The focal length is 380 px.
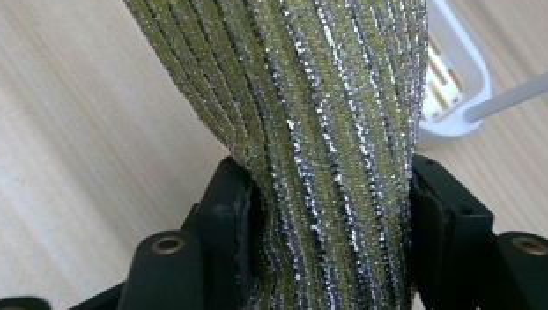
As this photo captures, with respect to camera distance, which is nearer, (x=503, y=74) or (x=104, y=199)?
(x=104, y=199)

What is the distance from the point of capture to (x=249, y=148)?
0.257ft

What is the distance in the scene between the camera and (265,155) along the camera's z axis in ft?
0.248

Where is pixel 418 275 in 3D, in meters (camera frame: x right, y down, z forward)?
(0.031, 0.026, 0.081)

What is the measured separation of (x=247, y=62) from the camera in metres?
0.068

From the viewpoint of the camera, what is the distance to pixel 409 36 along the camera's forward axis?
7.5 centimetres

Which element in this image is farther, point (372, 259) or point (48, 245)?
point (48, 245)

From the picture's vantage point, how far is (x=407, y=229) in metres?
0.082

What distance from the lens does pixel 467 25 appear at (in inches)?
9.31

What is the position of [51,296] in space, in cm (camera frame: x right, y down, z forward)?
(-8.3, 5.3, 14.7)

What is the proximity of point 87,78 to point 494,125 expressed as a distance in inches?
8.64

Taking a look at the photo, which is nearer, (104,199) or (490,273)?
(490,273)

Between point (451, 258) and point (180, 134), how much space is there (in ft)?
0.431

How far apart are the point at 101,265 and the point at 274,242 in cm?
10.4

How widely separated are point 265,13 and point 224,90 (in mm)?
17

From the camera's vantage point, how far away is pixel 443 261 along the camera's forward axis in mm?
72

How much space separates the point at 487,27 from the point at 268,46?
23.2 centimetres

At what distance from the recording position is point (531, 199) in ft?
0.711

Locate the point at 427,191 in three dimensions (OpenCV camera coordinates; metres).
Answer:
(0.033, 0.008, 0.081)

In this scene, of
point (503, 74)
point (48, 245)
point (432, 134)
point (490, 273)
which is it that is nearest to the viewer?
point (490, 273)

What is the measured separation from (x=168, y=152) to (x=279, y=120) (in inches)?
4.35

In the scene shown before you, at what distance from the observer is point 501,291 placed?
6.3 cm

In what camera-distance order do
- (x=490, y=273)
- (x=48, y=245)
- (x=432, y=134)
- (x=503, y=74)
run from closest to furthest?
(x=490, y=273) → (x=48, y=245) → (x=432, y=134) → (x=503, y=74)
